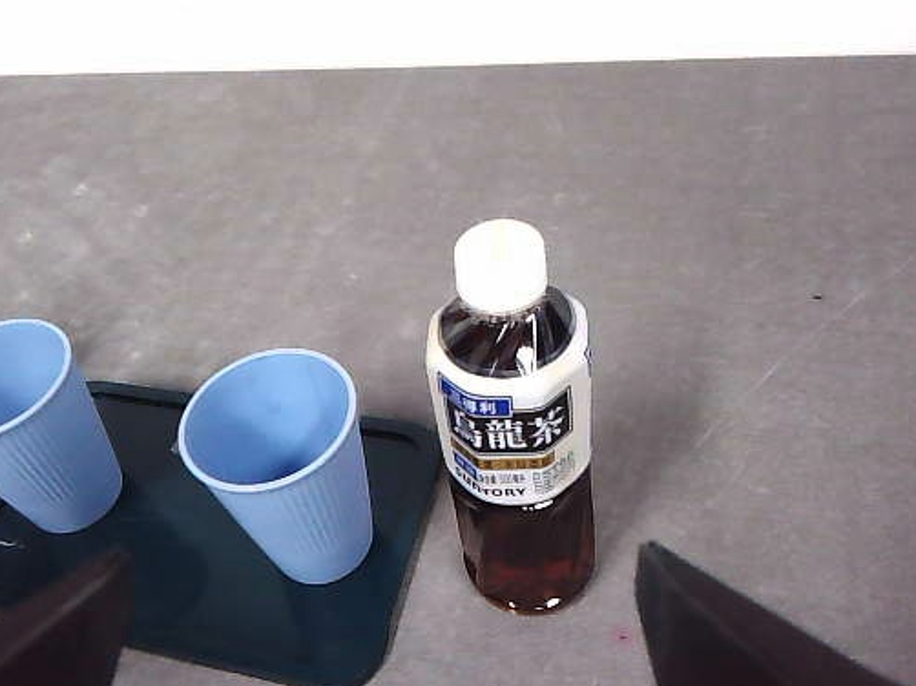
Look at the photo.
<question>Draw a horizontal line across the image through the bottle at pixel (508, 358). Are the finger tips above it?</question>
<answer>no</answer>
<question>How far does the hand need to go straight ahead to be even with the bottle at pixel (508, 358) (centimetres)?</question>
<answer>16.0 centimetres</answer>
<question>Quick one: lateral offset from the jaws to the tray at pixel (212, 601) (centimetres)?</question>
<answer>8.9 centimetres left</answer>
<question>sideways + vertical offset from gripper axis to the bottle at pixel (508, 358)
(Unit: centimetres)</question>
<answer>4.2 centimetres right, then 2.4 centimetres down</answer>
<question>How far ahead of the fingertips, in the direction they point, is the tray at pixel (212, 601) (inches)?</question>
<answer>10.0 inches</answer>
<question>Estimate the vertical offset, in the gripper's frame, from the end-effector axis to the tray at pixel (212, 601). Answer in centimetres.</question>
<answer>19.4 centimetres down</answer>
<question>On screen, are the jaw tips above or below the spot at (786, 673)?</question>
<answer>above</answer>
